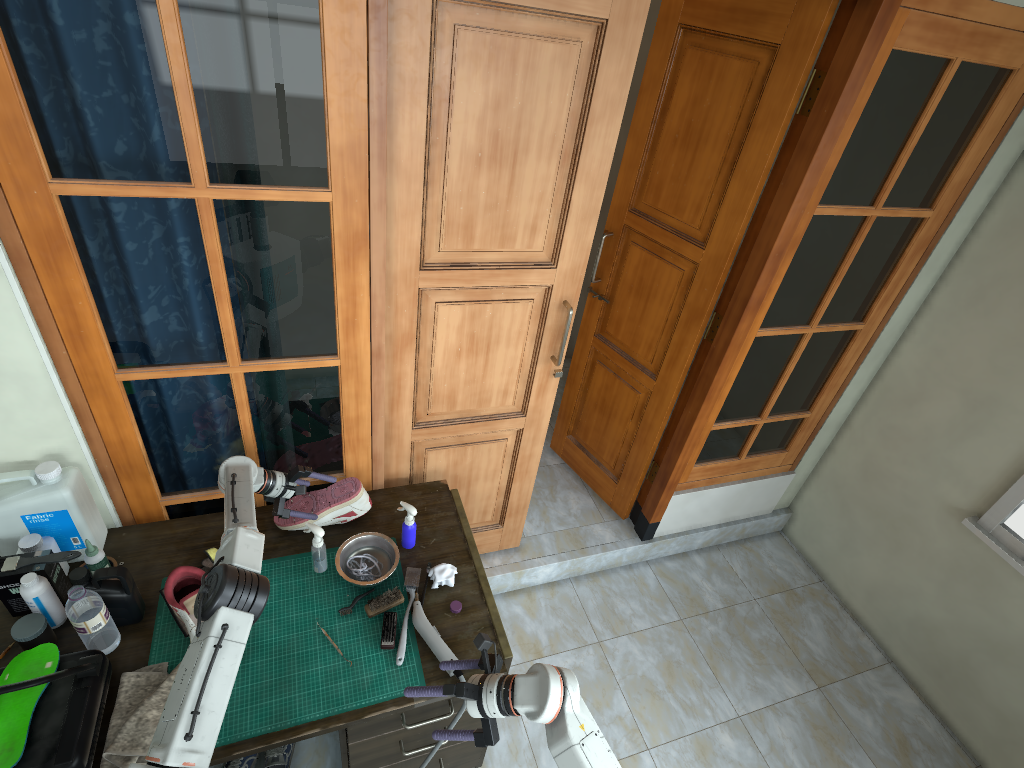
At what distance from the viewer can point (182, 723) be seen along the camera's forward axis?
895 mm

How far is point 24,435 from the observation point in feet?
4.253

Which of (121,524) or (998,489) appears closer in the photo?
(121,524)

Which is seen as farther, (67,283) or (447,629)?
(447,629)

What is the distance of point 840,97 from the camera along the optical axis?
1426 mm

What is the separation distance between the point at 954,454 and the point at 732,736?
1.327 metres

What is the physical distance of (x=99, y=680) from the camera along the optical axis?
117.3cm

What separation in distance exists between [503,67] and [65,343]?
1130 millimetres

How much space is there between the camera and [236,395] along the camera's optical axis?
1421 mm

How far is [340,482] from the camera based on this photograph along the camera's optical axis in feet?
5.394

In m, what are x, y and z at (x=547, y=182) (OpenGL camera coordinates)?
(0.090, 0.513, -1.410)

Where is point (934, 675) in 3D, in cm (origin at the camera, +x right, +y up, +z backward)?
(167.8, -115.8, -220.0)

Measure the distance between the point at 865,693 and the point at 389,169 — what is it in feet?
8.571

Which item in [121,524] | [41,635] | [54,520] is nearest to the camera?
[41,635]

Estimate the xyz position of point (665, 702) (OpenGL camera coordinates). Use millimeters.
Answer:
(578, -1199, -2085)

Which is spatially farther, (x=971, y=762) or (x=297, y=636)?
(x=971, y=762)

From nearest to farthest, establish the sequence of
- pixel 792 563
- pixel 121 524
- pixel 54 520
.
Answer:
pixel 54 520 < pixel 121 524 < pixel 792 563

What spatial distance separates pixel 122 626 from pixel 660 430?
183.4cm

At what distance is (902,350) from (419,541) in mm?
2010

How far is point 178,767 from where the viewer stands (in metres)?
0.872

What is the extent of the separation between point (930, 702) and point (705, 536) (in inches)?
40.38

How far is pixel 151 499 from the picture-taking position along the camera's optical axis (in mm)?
1532

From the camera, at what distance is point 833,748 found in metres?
2.039
